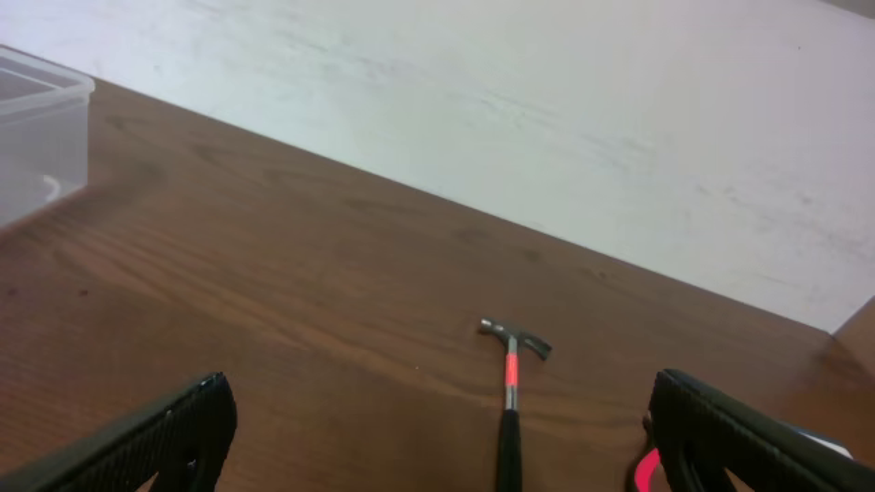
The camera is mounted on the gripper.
How far do the fingertips need to slide left or right to match up with the container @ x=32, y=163?
A. 29.9 centimeters right
B. 29.9 centimeters left
B.

How much reach is still needed along the approach axis to get level with the container?
A. 24.7 centimeters
B. 94.2 centimeters
C. 183.8 centimeters
D. 48.3 centimeters
A.

